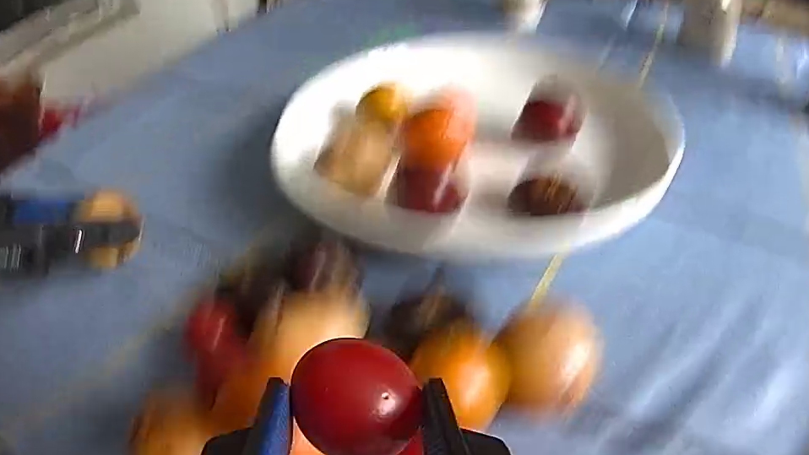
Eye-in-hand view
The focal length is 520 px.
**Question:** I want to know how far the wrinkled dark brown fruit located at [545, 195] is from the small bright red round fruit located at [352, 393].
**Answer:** 7.2in

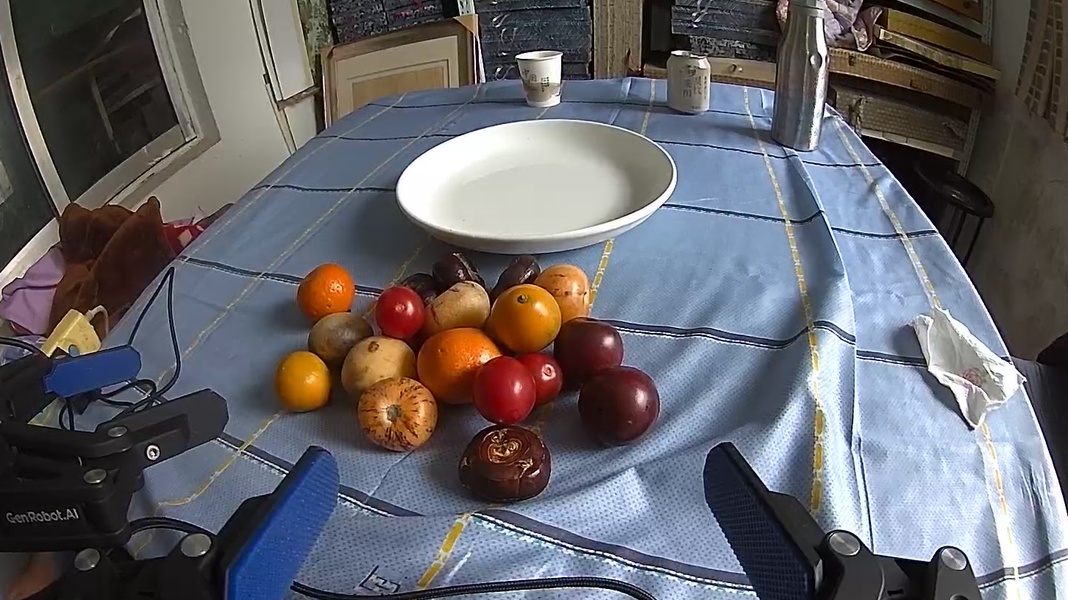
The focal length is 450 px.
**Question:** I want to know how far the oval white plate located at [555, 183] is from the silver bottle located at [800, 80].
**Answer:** 13.9in

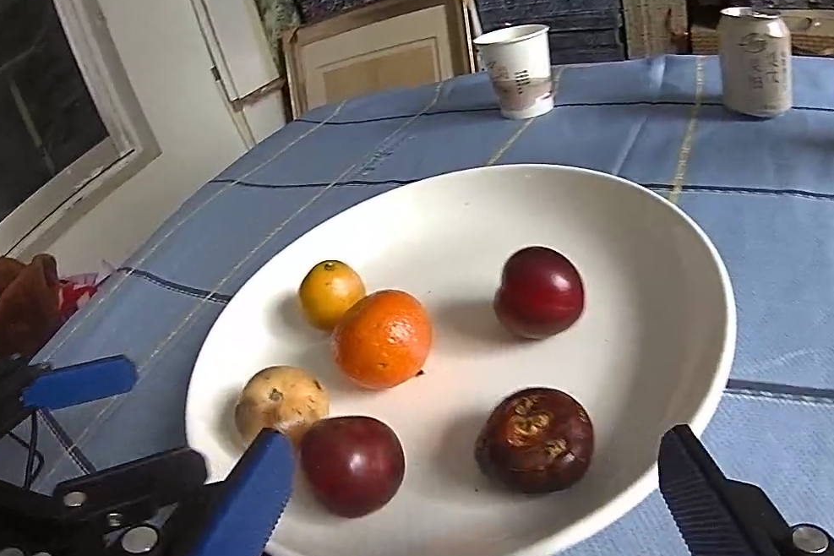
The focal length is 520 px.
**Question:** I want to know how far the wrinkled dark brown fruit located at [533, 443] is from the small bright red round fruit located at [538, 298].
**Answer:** 2.7in

